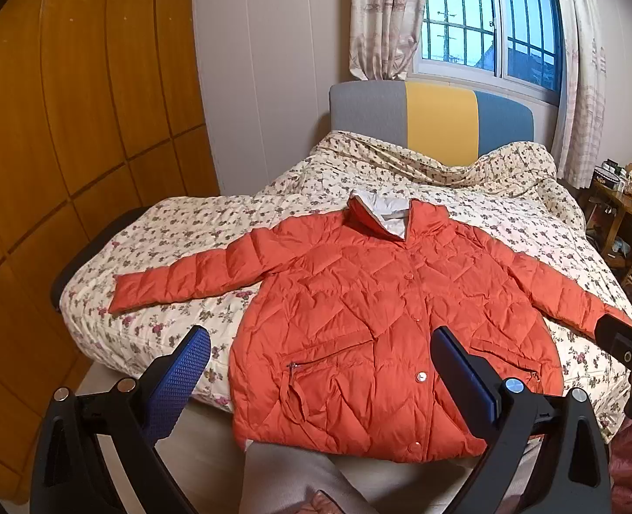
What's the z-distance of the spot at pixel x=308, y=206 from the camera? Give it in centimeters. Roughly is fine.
About 74 centimetres
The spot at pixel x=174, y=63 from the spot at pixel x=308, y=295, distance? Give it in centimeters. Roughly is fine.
About 169 centimetres
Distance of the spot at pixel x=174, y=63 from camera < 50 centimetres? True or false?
False
